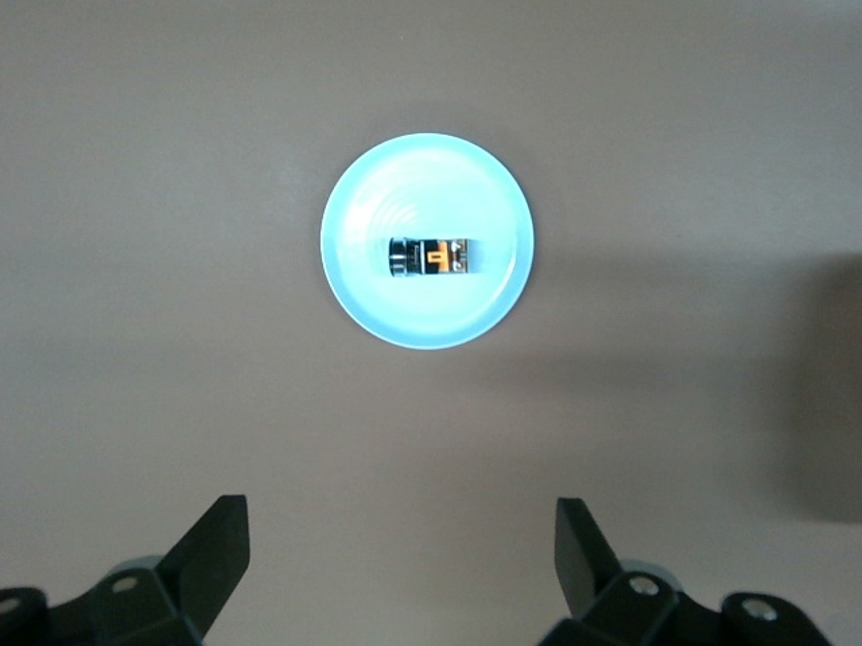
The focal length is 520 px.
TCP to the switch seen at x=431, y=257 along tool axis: 28.3 centimetres
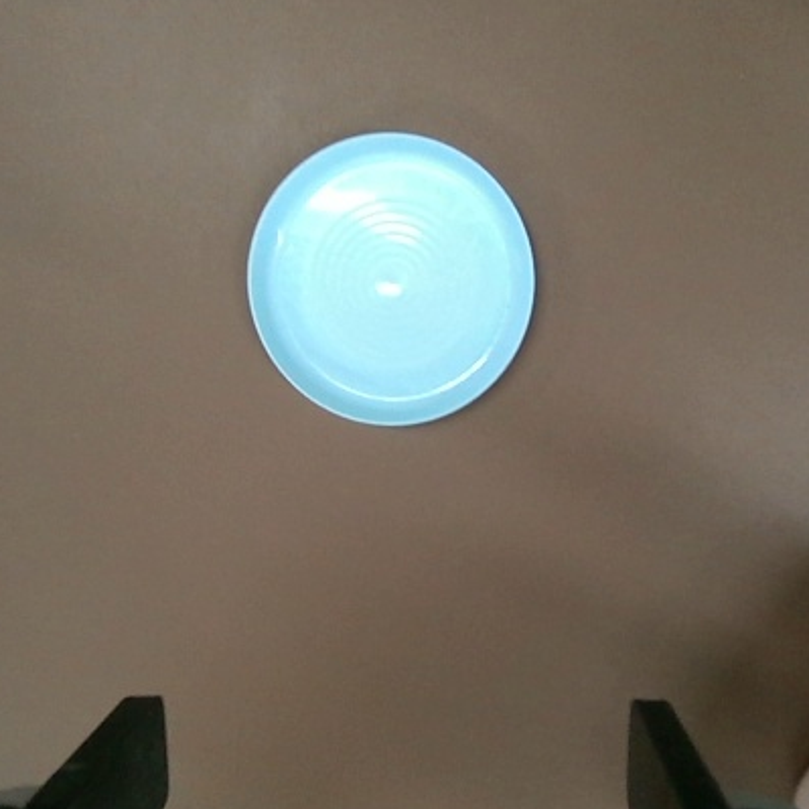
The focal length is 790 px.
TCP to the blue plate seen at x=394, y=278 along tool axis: 36.7 centimetres
